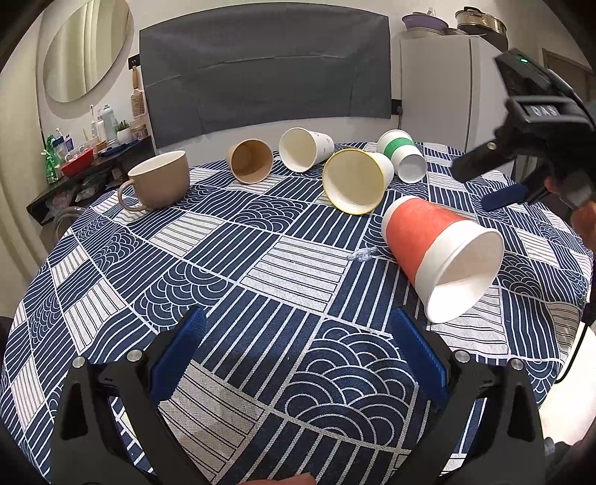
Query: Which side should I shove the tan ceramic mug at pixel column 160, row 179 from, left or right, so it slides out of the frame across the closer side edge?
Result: Right.
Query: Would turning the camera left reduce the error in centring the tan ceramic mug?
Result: Yes.
